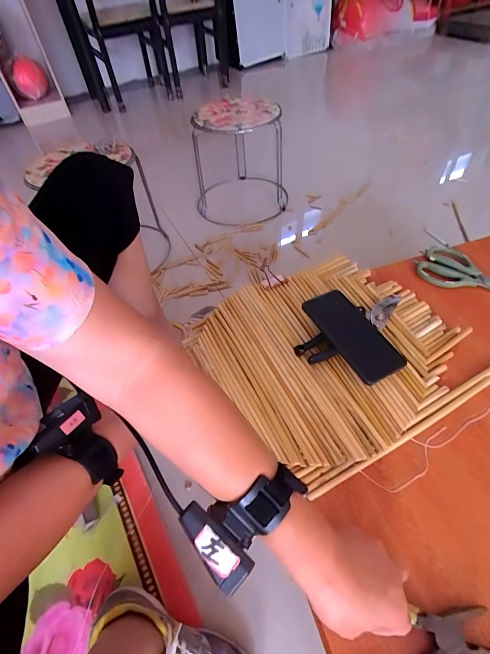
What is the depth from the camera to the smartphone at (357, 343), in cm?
50.7
